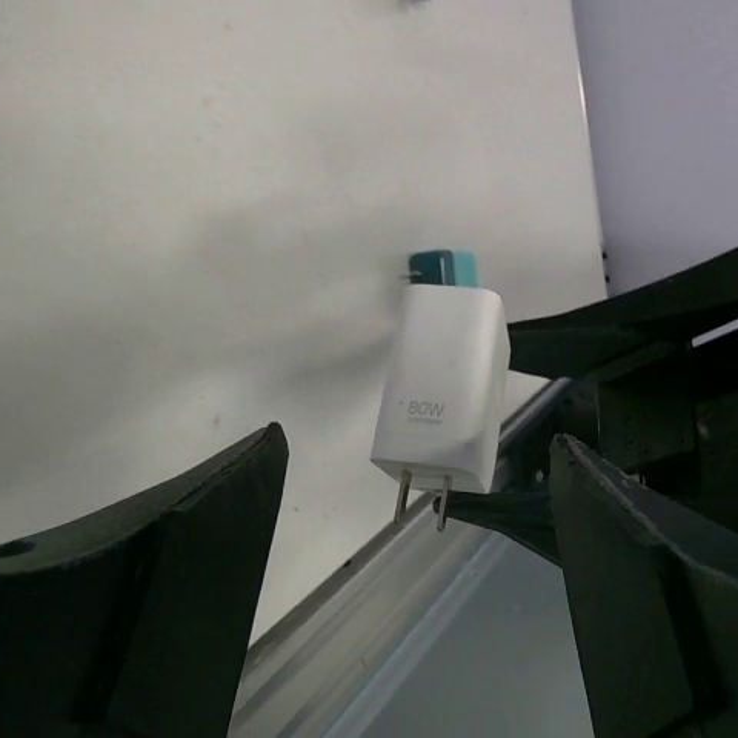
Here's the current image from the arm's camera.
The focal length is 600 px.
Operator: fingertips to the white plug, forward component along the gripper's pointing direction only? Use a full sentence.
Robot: In the gripper's forward direction, the gap from the tips to the white plug measures 1.4 cm.
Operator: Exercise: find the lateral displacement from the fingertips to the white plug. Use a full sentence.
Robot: The TCP must translate sideways to align with the white plug, by 0.5 cm right.
